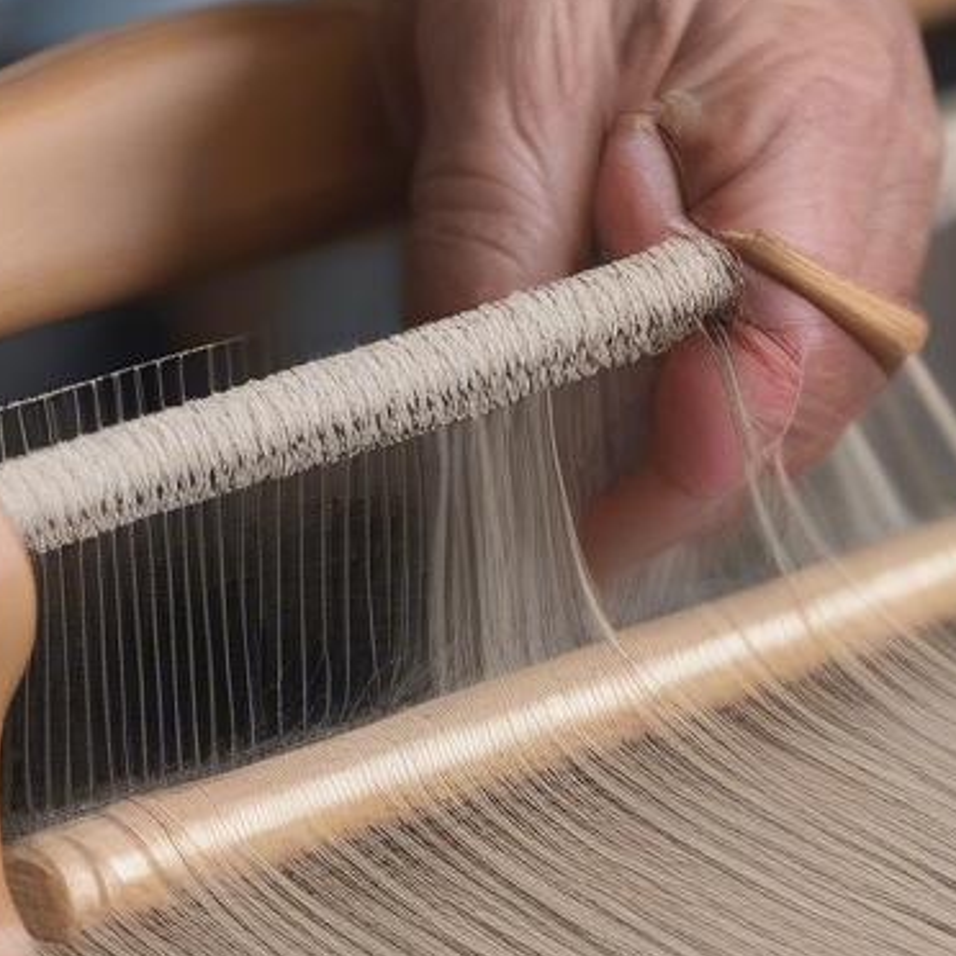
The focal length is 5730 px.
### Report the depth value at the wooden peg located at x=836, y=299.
Its depth is about 0.971 m.

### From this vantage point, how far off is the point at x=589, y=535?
The depth is 0.998 m.

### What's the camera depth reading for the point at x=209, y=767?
Close to 0.971 m.

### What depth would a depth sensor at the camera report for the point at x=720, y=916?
0.939 m, roughly.

